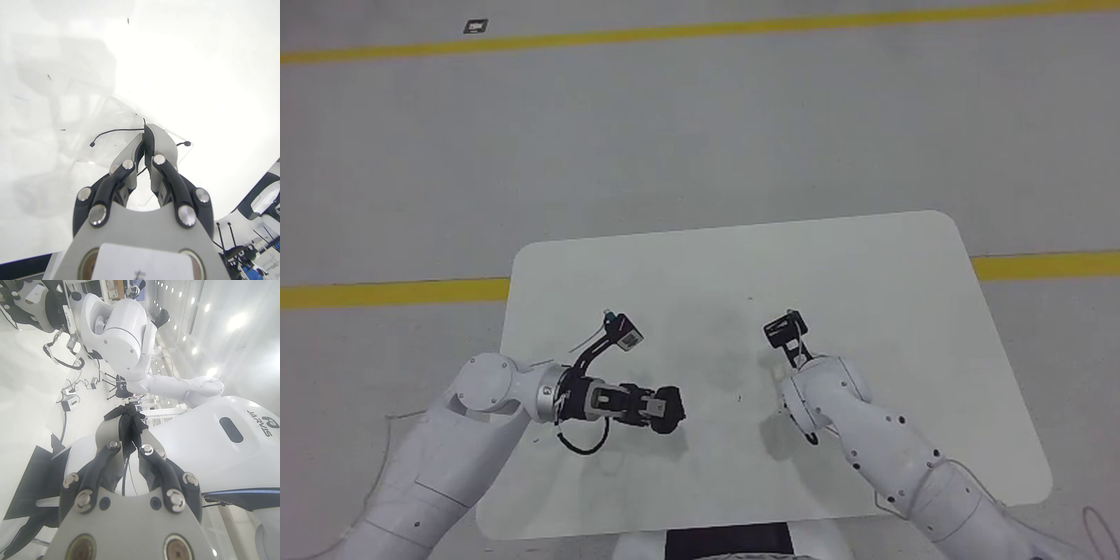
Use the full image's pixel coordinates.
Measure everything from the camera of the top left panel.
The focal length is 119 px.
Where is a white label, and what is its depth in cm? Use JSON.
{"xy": [145, 261], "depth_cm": 4.8}
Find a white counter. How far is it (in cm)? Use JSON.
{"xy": [30, 172], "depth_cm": 12.4}
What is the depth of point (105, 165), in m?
0.149
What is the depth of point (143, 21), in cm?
9.8
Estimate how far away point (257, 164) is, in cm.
26.7
